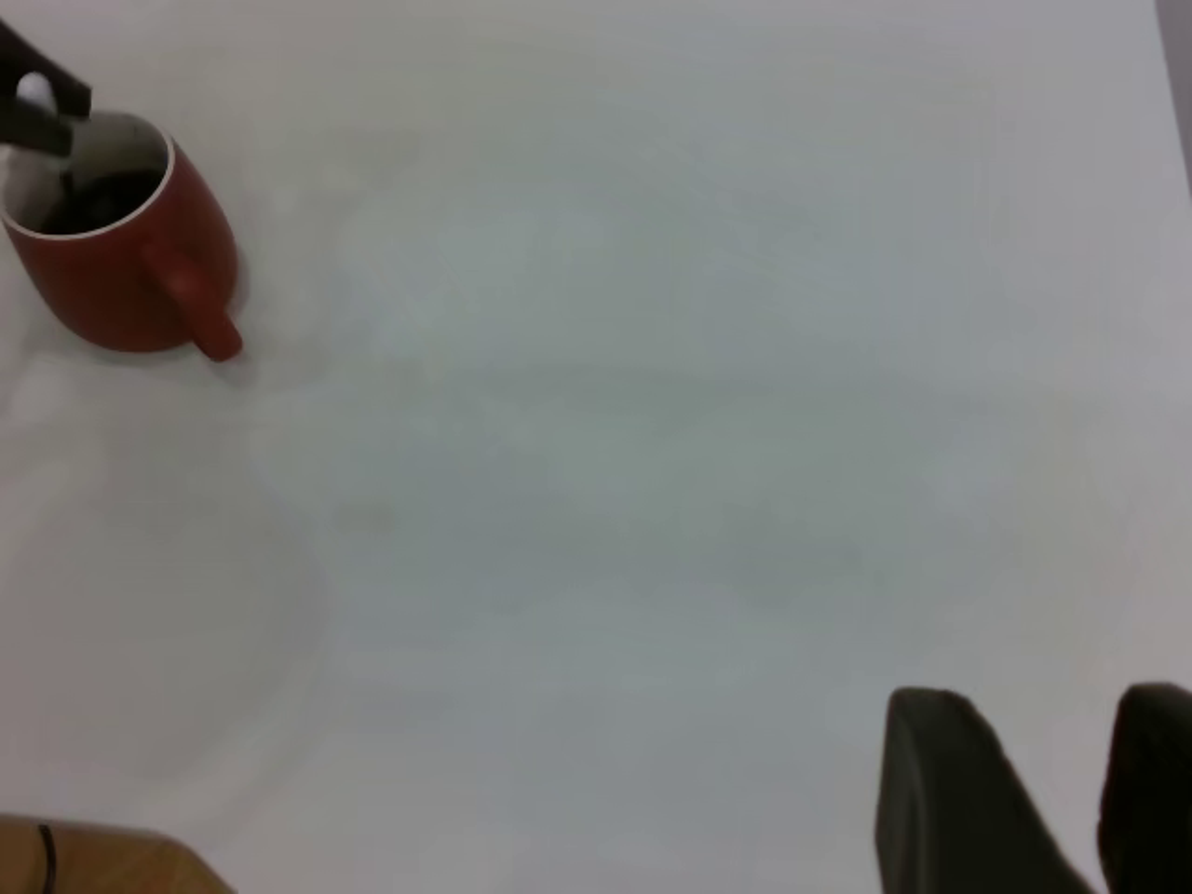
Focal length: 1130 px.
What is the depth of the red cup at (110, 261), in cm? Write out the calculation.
Real size ≈ 9.0 cm
Edge pixels: (43, 295), (218, 207)
Size in the image = √((218 − 43)² + (295 − 207)²) = 196 px
Depth = focal length × real size / size in the image = 1130 × 9.0 / 196 = 51.9 cm
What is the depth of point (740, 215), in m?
0.611
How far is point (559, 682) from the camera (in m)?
0.485
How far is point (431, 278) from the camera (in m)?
0.590
